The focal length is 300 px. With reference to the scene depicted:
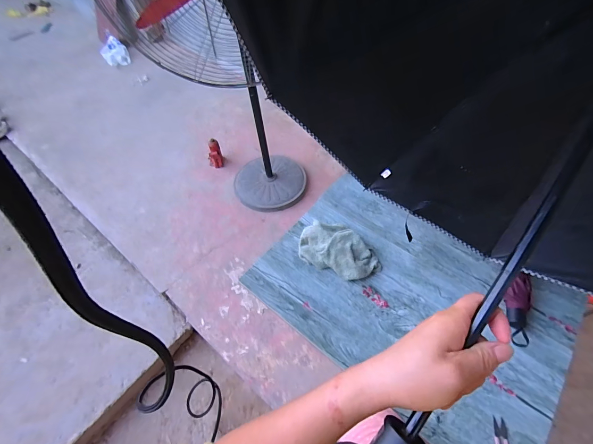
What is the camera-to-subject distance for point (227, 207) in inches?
60.48

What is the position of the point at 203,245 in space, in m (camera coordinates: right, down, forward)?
(-0.434, 0.111, 1.423)

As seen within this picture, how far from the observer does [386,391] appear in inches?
9.33

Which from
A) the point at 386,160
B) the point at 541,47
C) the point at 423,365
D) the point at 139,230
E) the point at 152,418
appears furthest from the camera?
the point at 139,230

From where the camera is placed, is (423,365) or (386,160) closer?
(423,365)

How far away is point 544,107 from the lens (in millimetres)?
504

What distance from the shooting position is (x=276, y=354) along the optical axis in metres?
1.164

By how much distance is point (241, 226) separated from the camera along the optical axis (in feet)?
4.822

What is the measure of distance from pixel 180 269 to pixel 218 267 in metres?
0.166

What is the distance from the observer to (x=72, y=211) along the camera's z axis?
4.990 ft

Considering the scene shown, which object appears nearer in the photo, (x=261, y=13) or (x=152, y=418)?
(x=261, y=13)

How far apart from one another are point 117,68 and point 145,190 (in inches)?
52.18

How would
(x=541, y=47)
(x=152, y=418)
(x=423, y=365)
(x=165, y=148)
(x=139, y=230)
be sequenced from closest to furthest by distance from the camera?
(x=423, y=365) < (x=541, y=47) < (x=152, y=418) < (x=139, y=230) < (x=165, y=148)

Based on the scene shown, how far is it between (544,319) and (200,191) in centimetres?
146.2

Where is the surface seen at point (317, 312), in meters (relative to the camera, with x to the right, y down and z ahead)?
(0.049, 0.215, 0.720)

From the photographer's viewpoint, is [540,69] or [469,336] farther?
[540,69]

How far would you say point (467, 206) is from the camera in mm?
675

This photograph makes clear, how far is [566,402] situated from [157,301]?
1.563 metres

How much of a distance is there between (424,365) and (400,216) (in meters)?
0.681

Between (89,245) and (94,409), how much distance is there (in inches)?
26.95

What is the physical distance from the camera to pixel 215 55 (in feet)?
3.273

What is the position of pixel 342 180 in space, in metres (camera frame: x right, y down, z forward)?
(0.148, -0.133, 0.970)

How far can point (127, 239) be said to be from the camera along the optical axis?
4.691 ft
